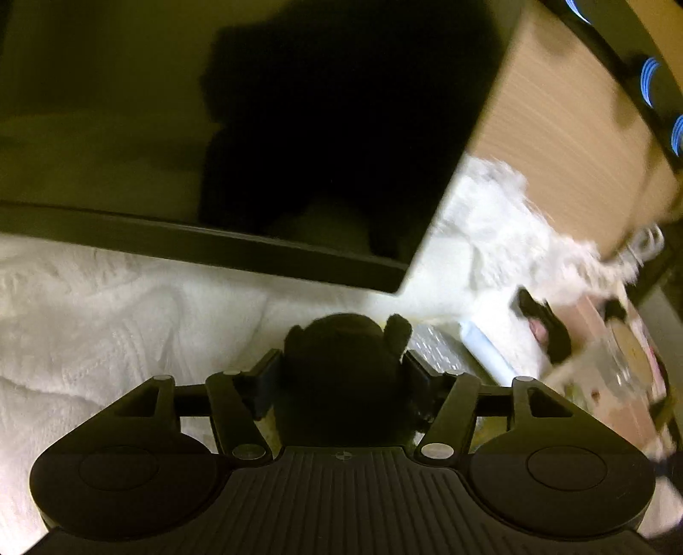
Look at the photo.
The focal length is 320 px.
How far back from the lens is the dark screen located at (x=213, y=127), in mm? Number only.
95

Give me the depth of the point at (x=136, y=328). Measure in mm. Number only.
146

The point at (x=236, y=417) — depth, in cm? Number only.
7.3

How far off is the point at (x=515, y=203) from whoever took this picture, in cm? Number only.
25.3

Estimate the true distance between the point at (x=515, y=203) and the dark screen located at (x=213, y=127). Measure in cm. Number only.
25.6

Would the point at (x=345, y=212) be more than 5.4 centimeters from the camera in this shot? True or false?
true

